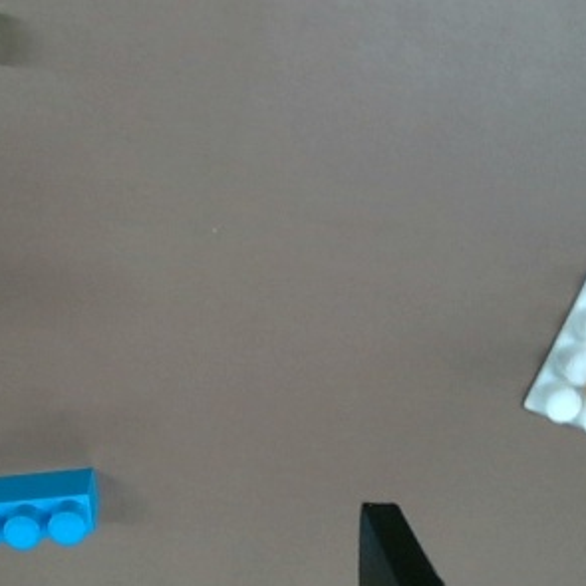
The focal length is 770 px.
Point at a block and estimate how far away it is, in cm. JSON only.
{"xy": [16, 509], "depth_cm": 54.4}
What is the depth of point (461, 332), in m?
0.568
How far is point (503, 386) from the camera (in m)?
0.579
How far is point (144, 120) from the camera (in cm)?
52.7
